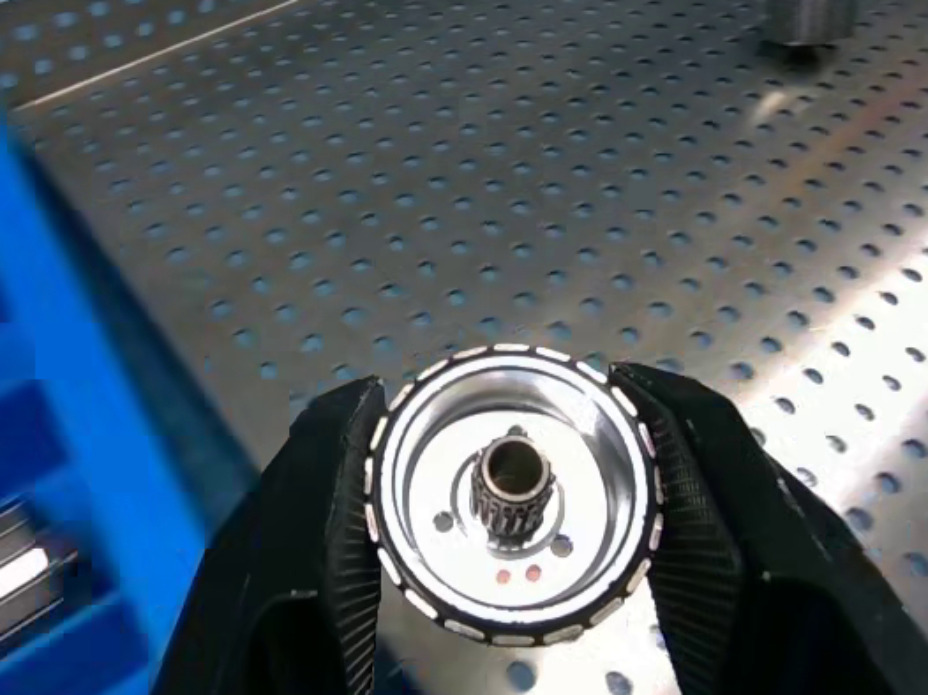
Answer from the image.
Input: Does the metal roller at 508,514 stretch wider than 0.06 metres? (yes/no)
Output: no
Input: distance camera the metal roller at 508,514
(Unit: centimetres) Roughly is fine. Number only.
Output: 8
